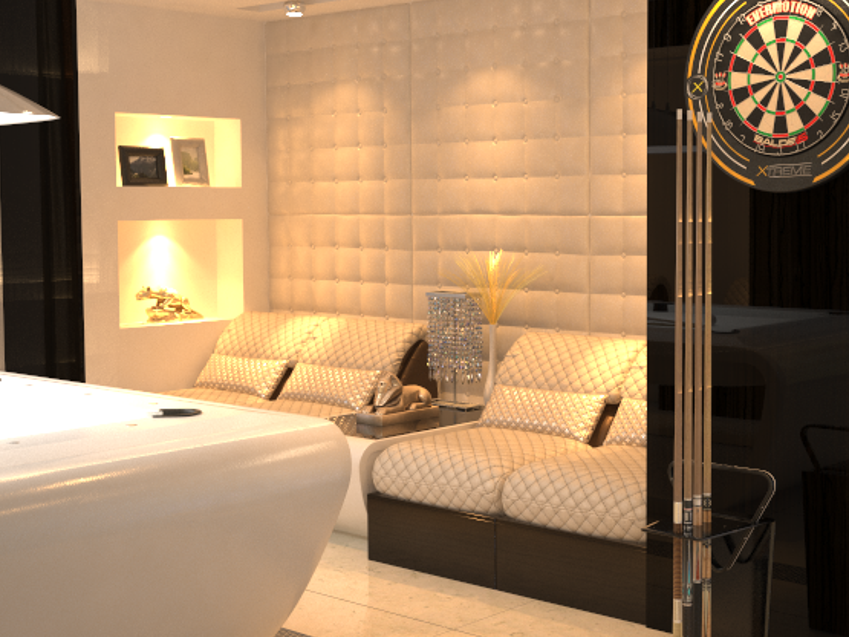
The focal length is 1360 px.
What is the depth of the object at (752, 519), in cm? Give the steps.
Edges: (670, 481), (775, 481)
Physical size ≈ 29.0 cm
Size in pixels = 775 - 670 = 105 px
Distance from the camera = focal length × physical size / size in pixels = 1360 × 29.0 / 105 = 375.6 cm
